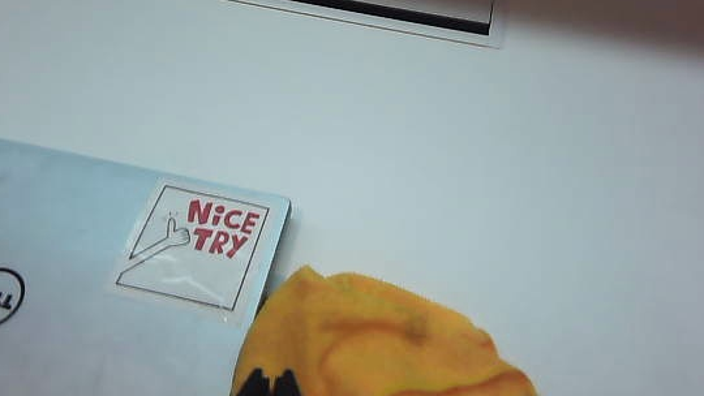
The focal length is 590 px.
How far is it from the white sticker at column 193, row 245 over to the laptop at column 85, row 289? 0.070 meters
Let me know whether the white sticker at column 193, row 245 exceeds 0.2 meters in width. Return a boolean. false
How far off is the laptop at column 85, row 289 from whoever took this picture? 0.373 meters
